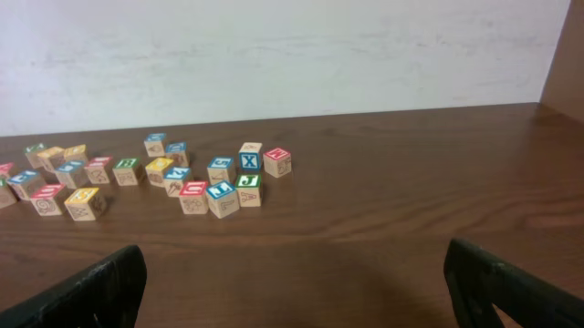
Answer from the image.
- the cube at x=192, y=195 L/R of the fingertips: left
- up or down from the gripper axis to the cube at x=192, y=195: down
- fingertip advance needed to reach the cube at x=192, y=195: 9.4 in
